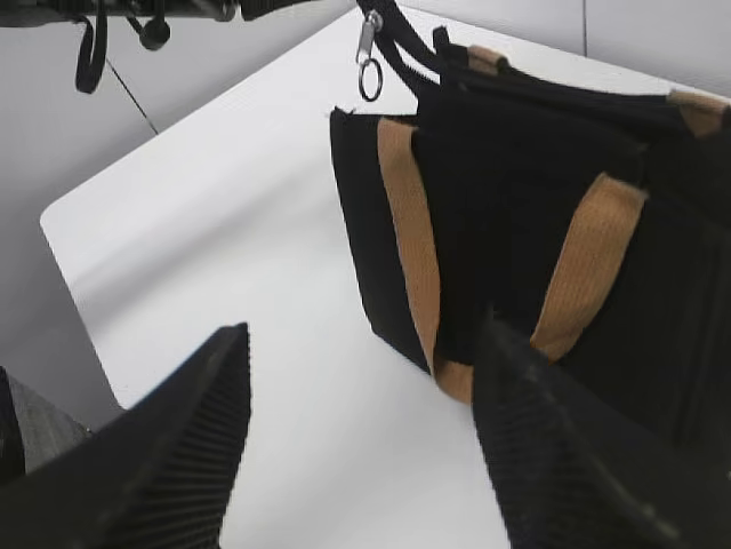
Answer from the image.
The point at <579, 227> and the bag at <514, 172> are 4.1 centimetres apart.
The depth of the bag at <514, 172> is 27.2 centimetres.
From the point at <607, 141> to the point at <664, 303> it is 7.3 centimetres.
